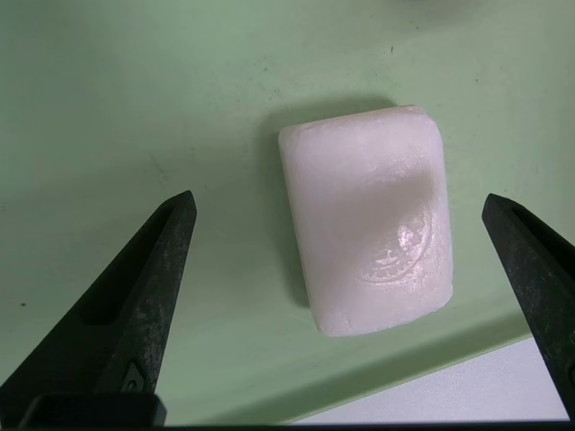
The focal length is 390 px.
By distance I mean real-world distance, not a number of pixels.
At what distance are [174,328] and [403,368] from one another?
110 mm

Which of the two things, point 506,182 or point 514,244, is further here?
point 506,182

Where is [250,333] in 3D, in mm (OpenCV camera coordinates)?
(-16, 54, 177)

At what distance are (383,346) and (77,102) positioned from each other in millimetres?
169

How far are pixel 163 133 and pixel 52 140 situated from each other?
0.041 m

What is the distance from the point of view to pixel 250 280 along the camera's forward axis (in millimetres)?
172

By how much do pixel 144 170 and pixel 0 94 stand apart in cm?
5.6

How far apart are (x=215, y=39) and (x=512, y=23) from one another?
0.126 meters

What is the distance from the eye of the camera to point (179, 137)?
0.157 metres

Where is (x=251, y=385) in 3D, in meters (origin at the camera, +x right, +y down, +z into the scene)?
(-0.017, 0.080, 0.182)

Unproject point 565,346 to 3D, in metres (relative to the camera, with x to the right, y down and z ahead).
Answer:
(0.061, 0.029, 0.080)

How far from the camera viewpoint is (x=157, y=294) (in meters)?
0.091

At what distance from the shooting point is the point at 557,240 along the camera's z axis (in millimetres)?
92

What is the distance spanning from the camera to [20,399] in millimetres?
63

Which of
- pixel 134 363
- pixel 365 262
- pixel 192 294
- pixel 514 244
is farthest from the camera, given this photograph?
pixel 192 294

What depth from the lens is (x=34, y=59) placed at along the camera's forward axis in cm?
14.6

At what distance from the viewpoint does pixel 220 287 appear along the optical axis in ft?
0.560

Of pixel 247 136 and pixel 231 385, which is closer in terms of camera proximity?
pixel 247 136

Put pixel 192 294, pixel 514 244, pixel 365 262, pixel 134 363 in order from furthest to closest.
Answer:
pixel 192 294 > pixel 365 262 > pixel 514 244 > pixel 134 363

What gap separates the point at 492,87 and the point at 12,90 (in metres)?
0.193

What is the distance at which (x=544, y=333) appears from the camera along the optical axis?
0.089 meters

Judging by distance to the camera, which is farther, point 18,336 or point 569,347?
point 18,336

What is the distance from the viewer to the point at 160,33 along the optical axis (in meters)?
0.148
